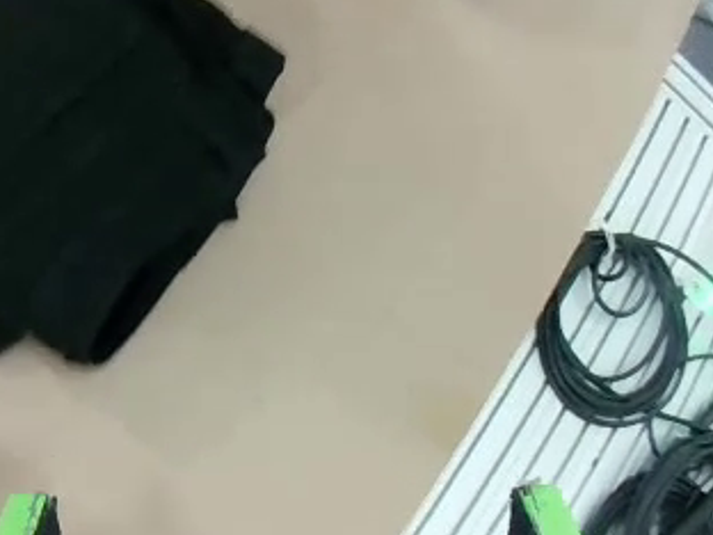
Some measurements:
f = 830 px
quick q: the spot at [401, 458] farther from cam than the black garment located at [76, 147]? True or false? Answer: True.
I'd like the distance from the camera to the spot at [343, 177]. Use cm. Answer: 56 centimetres.
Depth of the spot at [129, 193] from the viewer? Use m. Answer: 0.42 metres.
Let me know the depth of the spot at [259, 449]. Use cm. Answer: 52 centimetres.
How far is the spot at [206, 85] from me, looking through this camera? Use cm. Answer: 44 centimetres.
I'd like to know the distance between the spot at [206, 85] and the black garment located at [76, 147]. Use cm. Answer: 8 centimetres.
